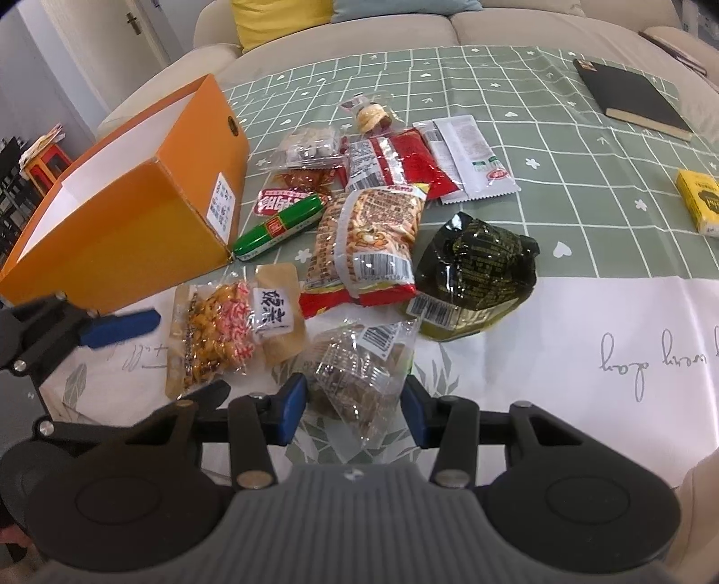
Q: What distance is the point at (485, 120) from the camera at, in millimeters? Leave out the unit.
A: 303
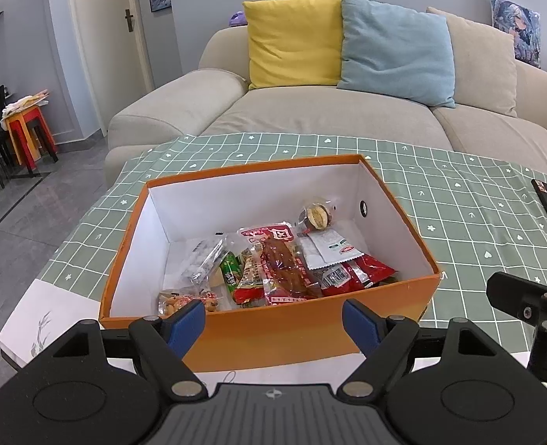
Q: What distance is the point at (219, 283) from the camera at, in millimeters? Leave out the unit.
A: 342
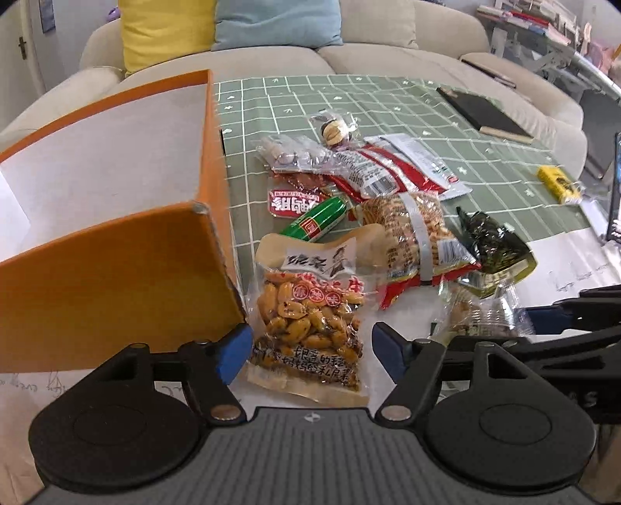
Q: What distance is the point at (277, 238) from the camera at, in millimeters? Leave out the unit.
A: 206
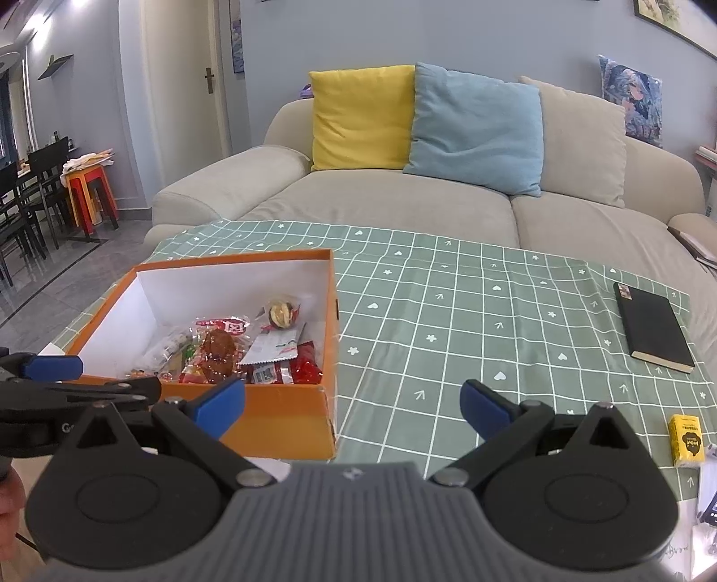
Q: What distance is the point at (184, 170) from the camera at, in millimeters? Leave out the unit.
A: 2278
